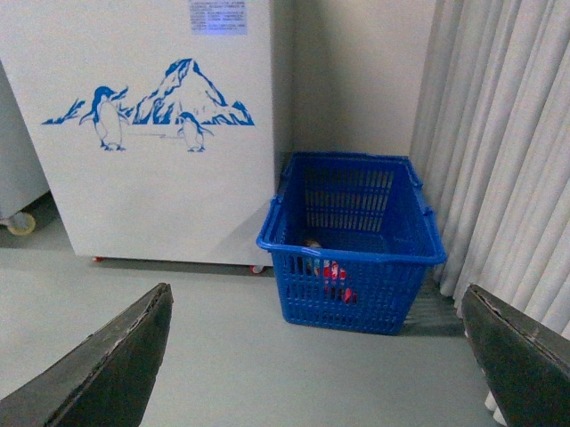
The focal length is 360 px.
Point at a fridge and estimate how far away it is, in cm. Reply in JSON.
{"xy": [155, 102], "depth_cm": 66.6}
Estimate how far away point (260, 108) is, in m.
0.663
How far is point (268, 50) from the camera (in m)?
0.611
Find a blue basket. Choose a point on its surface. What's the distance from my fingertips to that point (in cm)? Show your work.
Where the fingertips would meet: pixel (313, 297), depth: about 10.0 cm
Blue basket: pixel (357, 204), depth: about 102.3 cm
Forward = object depth - fingertip depth = 102.3 - 10.0 = 92.3 cm
Right of the fingertips: about 20.0 cm
Down from the fingertips: about -6.2 cm
Straight-line distance = sqrt(forward^2 + right^2 + down^2) = sqrt(92.3^2 + 20.0^2 + (-6.2)^2) = 94.6 cm
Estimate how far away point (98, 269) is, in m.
0.931
